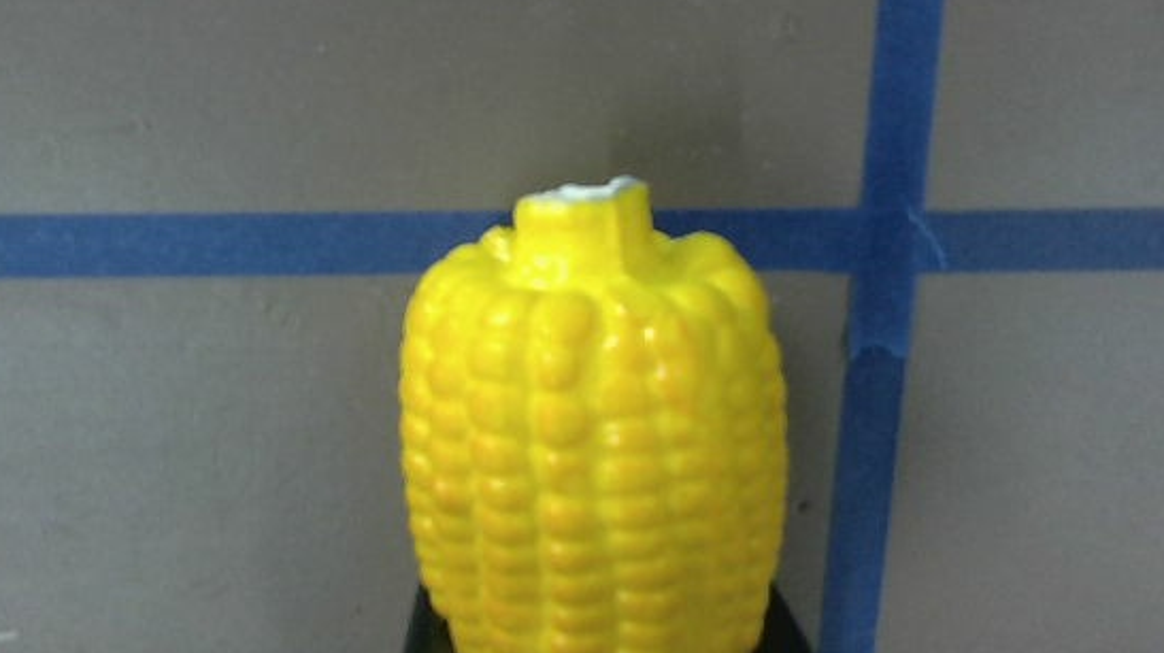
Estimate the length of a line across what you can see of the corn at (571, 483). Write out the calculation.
Actual size ~ 4.7 cm
Edge pixels: (407, 483), (784, 483)
Size in the image = 784 - 407 = 377 px
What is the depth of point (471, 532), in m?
0.120
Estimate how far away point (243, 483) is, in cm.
15.9
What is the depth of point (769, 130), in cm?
14.6
